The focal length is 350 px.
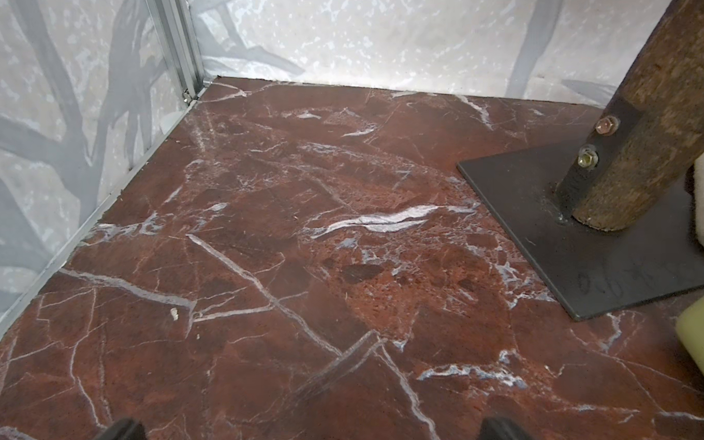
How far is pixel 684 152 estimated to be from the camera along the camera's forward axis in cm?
21.5

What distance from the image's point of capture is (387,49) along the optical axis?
40.7cm

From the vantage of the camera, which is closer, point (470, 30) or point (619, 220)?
point (619, 220)

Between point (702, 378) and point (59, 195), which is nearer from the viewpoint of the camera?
point (702, 378)

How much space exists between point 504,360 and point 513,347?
0.010 metres

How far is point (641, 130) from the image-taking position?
0.710ft

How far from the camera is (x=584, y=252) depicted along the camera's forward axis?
0.248 meters

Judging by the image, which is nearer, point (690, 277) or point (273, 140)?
point (690, 277)

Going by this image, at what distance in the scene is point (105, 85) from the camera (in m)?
0.325

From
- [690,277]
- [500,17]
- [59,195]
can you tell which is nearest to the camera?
[690,277]

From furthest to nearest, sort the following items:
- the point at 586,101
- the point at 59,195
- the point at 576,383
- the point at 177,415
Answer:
1. the point at 586,101
2. the point at 59,195
3. the point at 576,383
4. the point at 177,415

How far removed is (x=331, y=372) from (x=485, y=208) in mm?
167

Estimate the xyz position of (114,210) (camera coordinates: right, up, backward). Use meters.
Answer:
(-0.190, 0.007, -0.257)

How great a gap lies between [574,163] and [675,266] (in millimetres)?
85

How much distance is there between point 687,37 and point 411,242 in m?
0.162

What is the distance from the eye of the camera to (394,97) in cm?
38.5

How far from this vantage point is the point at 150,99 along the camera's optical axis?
388 millimetres

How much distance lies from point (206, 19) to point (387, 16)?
209 mm

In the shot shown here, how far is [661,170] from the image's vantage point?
224 mm

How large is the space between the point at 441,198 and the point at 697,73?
14.2cm

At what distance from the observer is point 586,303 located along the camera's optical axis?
8.77 inches

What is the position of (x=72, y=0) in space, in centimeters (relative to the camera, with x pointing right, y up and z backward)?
(-24.1, 17.7, -28.1)

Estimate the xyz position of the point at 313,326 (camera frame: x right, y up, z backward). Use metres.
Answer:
(-0.024, -0.060, -0.204)
